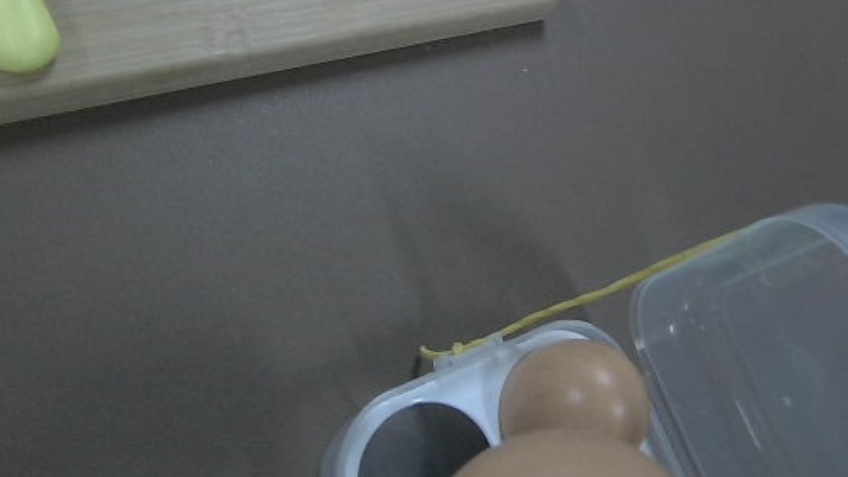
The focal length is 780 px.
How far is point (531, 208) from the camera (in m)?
0.310
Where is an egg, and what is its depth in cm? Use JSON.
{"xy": [574, 383], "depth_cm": 22.5}
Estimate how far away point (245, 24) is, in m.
0.273
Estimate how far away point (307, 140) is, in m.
0.283
